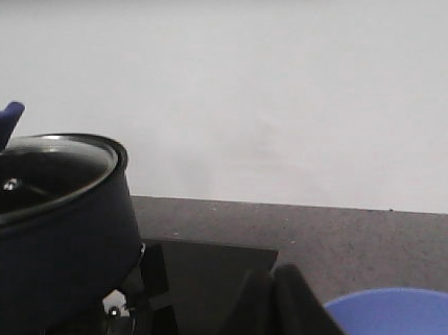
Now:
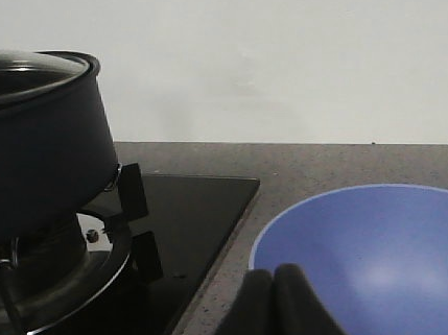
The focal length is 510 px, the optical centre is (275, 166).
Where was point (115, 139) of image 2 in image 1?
[137, 194]
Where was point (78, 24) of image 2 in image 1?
[106, 86]
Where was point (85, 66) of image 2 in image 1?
[114, 159]
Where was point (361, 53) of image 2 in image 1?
[380, 123]
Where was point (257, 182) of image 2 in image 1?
[275, 252]
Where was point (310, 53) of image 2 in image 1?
[330, 121]
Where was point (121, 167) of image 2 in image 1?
[144, 248]
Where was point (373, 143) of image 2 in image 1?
[390, 210]
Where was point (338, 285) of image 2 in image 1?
out of view
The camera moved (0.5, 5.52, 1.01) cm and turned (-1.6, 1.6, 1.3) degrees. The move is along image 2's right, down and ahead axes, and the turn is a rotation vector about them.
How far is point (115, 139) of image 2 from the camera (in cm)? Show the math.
Match in image 1: (137, 194)
Lens distortion: small
With the camera's turn undone = (137, 194) rotated by (1.6, -1.6, -1.3) degrees = (122, 183)
Shift in y = 183 - 139 = 44 px
Pixels from centre = 183 - 166 = 17 px
Depth = (focal length * move down - pixels from centre * move ahead) / shift = (510 * 5.52 - 17 * 1.01) / 44 = (2815.2 - 17.17) / 44 = 2798.03 / 44 = 63.6 cm
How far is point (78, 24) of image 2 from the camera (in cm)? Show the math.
Match in image 1: (106, 86)
Lens distortion: small
With the camera's turn undone = (106, 86) rotated by (1.6, -1.6, -1.3) degrees = (87, 75)
Shift in y = 75 - 24 = 51 px
Pixels from centre = 75 - 166 = -91 px
Depth = (focal length * move down - pixels from centre * move ahead) / shift = (510 * 5.52 - (-91) * 1.01) / 51 = (2815.2 - (-91.91)) / 51 = 2907.11 / 51 = 57.0 cm
